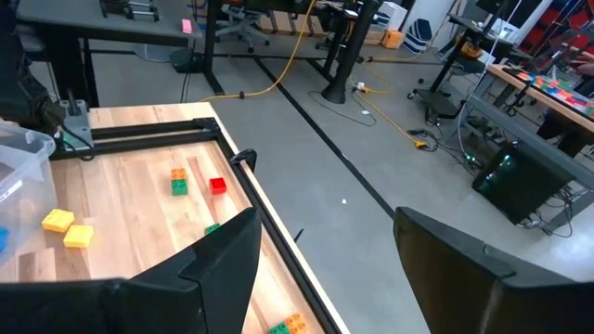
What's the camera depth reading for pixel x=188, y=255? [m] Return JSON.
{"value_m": 0.07}
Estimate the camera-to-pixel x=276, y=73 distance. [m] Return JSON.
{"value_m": 3.17}
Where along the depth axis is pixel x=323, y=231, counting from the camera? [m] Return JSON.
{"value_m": 1.81}
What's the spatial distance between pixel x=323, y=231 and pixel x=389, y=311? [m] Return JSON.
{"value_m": 0.55}
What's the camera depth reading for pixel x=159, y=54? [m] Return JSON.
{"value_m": 2.73}
